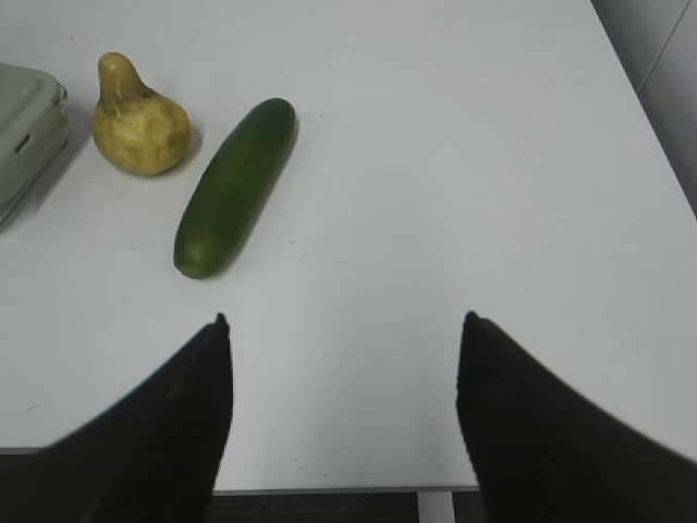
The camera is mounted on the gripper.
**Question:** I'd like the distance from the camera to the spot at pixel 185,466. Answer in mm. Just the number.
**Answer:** 87

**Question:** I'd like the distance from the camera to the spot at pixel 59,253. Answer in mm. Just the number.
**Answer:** 404

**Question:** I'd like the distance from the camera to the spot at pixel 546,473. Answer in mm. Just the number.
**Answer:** 75

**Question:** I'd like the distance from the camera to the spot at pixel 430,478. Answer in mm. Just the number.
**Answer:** 318

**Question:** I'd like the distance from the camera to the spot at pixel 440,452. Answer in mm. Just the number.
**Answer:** 326

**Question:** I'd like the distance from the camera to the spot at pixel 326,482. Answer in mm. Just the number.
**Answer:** 317

